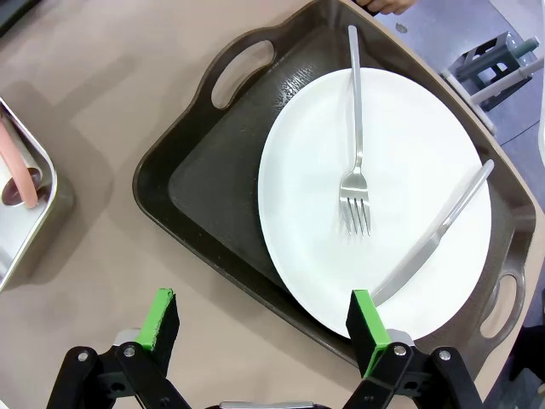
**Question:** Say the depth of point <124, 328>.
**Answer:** Approximately 21.7 cm.

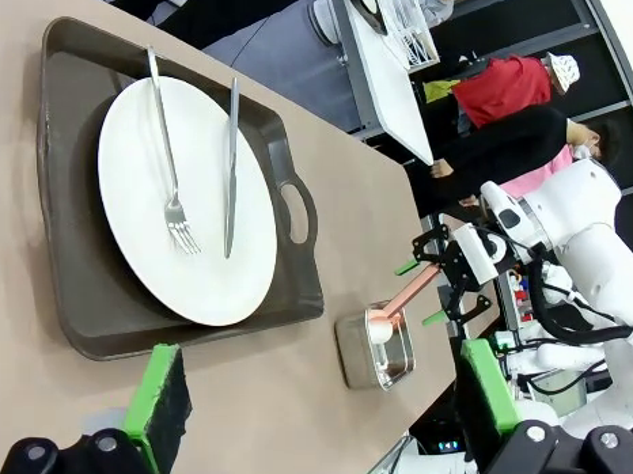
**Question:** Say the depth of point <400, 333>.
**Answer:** Approximately 82.3 cm.

